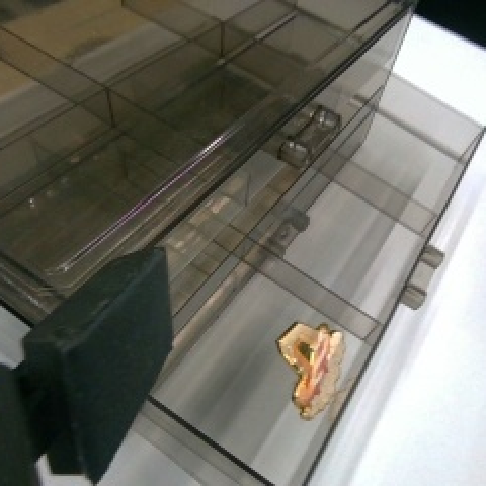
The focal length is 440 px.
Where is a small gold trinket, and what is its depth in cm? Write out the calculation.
Pixel: (310, 347)
Endpoints: (310, 329), (310, 418)
Apparent size = 418 - 329 = 89 px
Physical size ≈ 3.2 cm
Depth = focal length · physical size / apparent size = 440 · 3.2 / 89 = 15.8 cm
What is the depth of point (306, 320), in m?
0.23
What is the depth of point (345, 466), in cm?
19.0
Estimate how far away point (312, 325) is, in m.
0.22
